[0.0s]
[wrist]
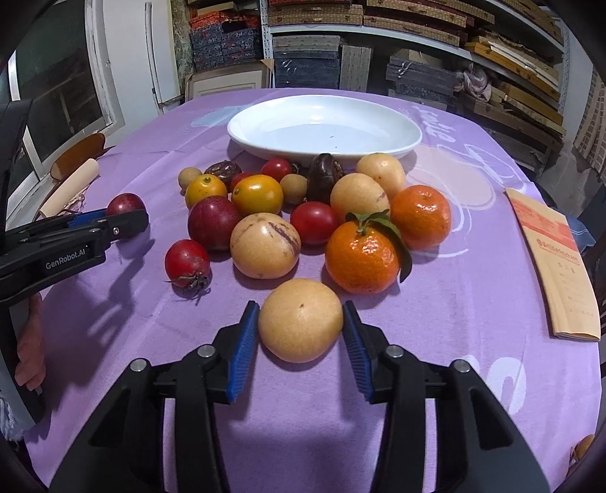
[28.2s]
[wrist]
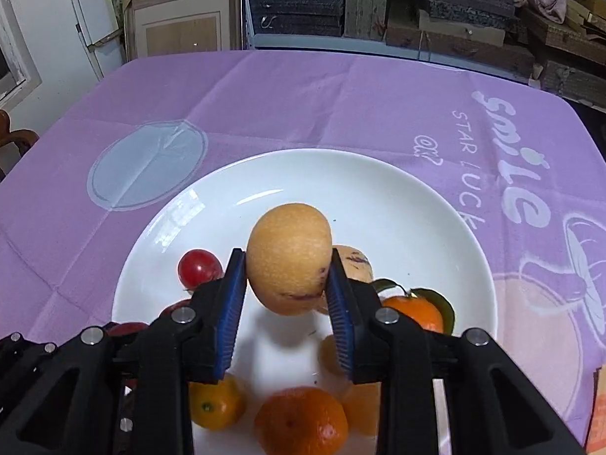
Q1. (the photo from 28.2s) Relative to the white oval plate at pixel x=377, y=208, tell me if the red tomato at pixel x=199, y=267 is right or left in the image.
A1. left

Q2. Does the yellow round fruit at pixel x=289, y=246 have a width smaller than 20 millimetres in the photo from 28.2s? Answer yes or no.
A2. no

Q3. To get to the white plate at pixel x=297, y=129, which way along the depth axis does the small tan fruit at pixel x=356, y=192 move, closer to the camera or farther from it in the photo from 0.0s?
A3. farther

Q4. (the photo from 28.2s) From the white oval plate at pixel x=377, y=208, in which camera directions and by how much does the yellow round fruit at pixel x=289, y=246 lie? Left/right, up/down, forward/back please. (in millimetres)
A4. 74 left, then 1 down, then 134 back

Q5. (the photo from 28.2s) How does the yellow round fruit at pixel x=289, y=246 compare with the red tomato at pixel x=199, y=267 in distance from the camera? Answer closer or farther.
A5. closer

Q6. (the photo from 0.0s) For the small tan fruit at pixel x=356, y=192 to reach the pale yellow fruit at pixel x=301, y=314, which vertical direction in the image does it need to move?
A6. down

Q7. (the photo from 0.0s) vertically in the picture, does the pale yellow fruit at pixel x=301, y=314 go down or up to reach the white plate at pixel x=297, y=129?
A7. up

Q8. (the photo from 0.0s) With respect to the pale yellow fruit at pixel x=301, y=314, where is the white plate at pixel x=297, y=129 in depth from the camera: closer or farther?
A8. farther

